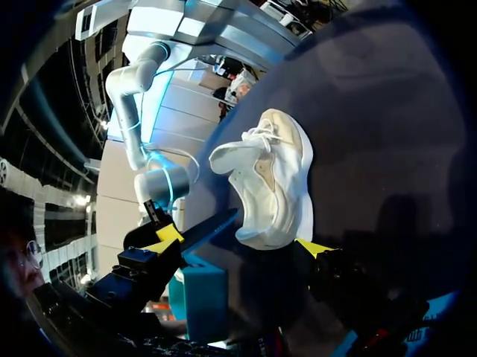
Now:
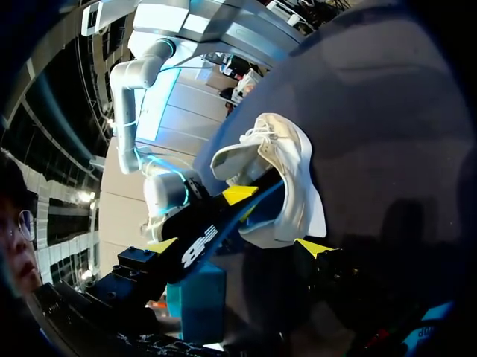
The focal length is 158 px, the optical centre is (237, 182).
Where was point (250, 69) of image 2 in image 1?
[243, 69]
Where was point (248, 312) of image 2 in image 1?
[250, 310]
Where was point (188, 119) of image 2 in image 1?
[183, 120]
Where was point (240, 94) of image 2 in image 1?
[233, 93]
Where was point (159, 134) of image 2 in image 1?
[154, 136]
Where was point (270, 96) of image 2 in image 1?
[266, 100]
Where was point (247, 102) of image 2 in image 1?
[242, 105]
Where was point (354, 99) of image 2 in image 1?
[349, 106]
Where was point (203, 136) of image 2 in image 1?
[198, 137]
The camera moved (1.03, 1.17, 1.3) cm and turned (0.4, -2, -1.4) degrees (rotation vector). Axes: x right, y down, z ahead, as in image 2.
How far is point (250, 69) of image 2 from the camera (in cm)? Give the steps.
Same point in image 1: (243, 69)
Lens distortion: too large to triangulate
Estimated depth ~ 195.8 cm
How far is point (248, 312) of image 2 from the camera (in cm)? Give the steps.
Same point in image 1: (250, 310)
Lens distortion: too large to triangulate
Estimated depth ~ 28.9 cm
